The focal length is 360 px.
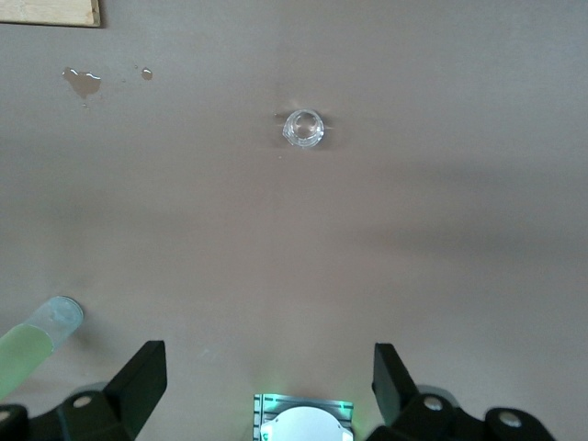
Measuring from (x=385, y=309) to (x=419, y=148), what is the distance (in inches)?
10.86

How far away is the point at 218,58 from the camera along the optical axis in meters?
0.478

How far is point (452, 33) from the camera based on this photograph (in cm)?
45.0

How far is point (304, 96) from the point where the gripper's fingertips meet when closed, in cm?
40.1

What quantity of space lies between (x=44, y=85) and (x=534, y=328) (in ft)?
2.837

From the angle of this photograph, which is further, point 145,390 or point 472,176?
point 472,176

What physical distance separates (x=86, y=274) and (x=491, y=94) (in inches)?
27.54

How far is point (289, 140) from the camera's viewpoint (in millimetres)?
512

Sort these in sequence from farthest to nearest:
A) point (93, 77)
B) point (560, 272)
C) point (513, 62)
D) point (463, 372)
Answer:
1. point (463, 372)
2. point (560, 272)
3. point (93, 77)
4. point (513, 62)

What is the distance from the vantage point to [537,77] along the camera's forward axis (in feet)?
1.516

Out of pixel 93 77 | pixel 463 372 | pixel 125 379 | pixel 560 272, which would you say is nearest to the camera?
pixel 125 379

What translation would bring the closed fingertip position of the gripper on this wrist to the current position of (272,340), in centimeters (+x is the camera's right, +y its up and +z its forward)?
(-3.3, -15.7, 48.7)

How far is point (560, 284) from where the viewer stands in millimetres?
571

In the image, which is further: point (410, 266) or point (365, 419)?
point (365, 419)

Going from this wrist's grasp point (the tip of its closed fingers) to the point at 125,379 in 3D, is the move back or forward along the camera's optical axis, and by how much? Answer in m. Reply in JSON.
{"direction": "back", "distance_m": 0.048}

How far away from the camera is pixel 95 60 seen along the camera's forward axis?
0.488m

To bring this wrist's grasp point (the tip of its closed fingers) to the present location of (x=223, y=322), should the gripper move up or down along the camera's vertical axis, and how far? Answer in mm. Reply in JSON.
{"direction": "down", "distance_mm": 123}

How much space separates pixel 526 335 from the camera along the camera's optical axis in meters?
0.612

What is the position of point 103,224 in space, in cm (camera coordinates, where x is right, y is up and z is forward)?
(-31.9, -0.4, 58.3)

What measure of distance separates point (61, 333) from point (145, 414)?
0.601 m

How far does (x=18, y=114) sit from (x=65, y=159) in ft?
0.285

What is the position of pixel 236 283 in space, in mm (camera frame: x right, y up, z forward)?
(-102, -105, 609)

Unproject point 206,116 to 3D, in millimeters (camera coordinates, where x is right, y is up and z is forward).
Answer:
(-129, 152, 508)

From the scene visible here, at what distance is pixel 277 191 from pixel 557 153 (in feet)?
1.318

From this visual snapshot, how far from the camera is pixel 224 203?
0.556 metres

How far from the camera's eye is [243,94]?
0.493 m
